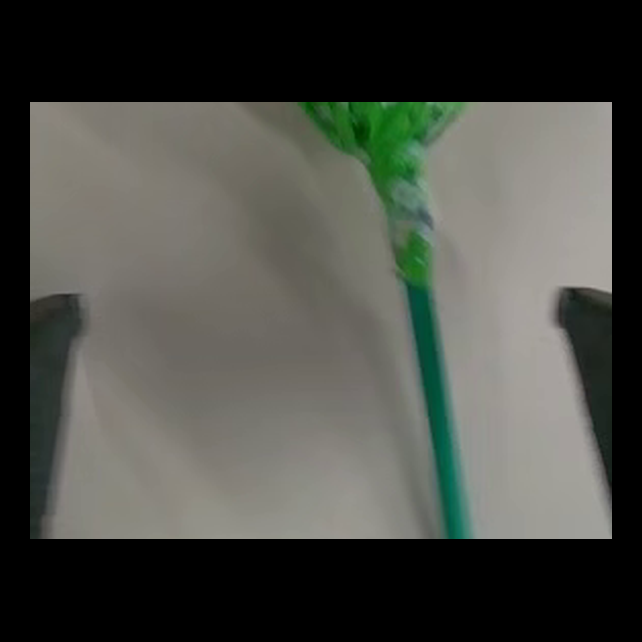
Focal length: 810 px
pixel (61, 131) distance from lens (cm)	11.1
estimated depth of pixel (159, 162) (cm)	11.3
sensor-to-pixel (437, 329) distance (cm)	11.5
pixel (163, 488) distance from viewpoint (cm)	11.0
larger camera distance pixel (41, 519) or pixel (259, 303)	pixel (259, 303)
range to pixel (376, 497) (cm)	11.8
